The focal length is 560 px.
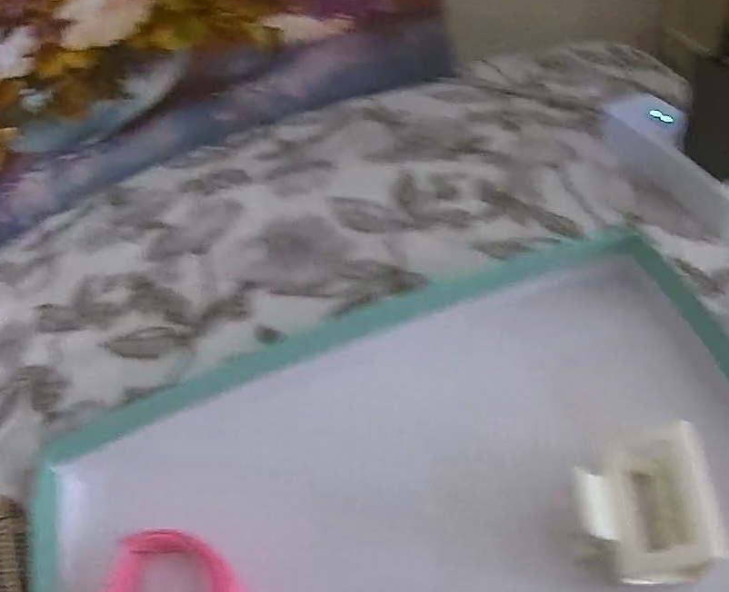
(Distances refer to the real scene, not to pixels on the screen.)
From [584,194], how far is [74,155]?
1.285ft

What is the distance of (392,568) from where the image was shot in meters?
0.181

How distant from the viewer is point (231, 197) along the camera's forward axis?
0.374 metres

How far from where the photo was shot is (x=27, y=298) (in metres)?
0.366

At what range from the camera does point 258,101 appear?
0.432 m

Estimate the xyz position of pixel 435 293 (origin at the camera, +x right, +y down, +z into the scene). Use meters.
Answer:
(0.030, -0.001, 0.234)

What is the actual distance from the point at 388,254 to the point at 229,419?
0.394 ft

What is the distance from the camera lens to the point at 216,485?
0.718 feet

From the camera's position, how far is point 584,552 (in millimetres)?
168

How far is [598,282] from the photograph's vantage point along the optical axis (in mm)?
246

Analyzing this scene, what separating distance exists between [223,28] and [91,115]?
12.5 cm

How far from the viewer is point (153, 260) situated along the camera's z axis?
0.348 m

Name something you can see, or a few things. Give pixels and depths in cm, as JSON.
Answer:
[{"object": "flower painting", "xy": [95, 34], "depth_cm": 37.2}, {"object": "white plastic box", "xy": [654, 510], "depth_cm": 15.3}]

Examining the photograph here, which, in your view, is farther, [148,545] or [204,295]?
[204,295]

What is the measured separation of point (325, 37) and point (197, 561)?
1.245 ft

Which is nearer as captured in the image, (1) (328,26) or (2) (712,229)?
(2) (712,229)

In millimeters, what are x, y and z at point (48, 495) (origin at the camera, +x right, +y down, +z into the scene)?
(-143, 79, 209)
